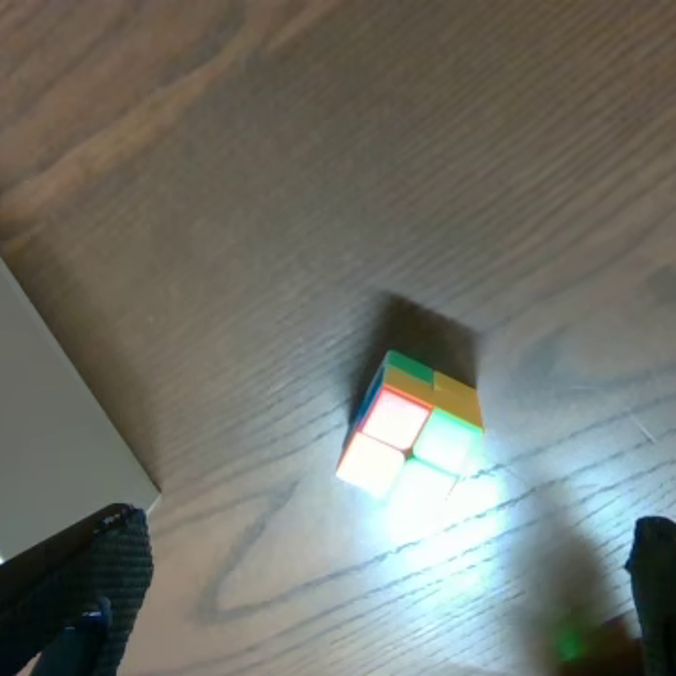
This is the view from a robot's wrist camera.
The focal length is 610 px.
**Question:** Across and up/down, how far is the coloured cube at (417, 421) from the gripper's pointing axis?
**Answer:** 1.3 cm to the right; 7.2 cm down

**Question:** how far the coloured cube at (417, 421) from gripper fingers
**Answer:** 16.8 cm

